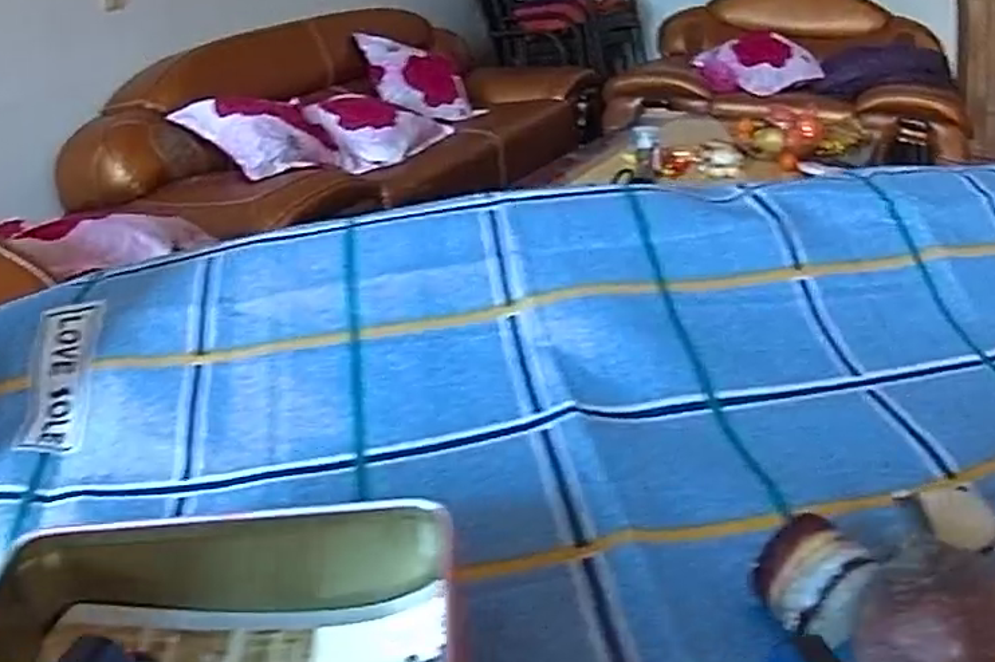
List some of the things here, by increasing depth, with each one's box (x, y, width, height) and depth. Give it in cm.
1. pink floral pillow: [168, 96, 173, 84], 213.1 cm
2. brown leather sofa: [55, 8, 543, 231], 216.7 cm
3. pink floral pillow: [303, 92, 148, 81], 243.5 cm
4. pink floral pillow: [354, 34, 119, 87], 292.5 cm
5. pink floral pillow: [693, 31, 130, 65], 294.9 cm

